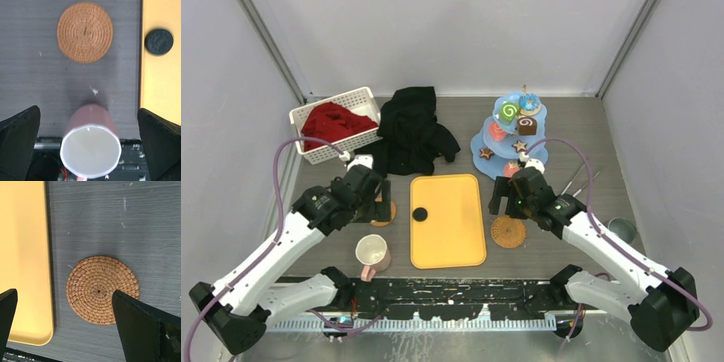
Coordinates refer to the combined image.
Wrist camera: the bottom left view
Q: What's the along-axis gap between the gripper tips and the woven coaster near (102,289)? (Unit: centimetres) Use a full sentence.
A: Along the tool axis, the woven coaster near (102,289) sits beyond the tool tip by 5 centimetres.
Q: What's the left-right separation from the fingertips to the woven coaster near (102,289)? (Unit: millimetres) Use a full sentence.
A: The left/right gap between the gripper fingers and the woven coaster near (102,289) measures 56 millimetres right.
